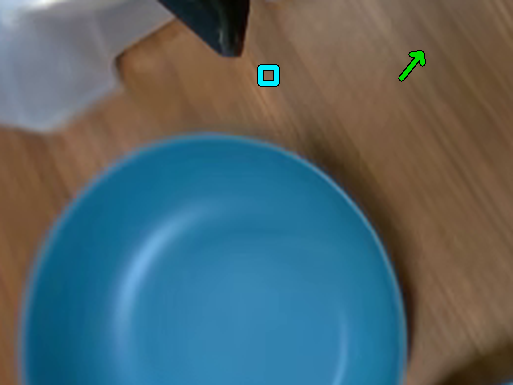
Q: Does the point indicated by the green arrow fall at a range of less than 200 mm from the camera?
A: Nope
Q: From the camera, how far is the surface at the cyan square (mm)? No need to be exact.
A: 366
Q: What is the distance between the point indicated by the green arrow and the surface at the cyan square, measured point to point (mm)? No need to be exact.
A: 86
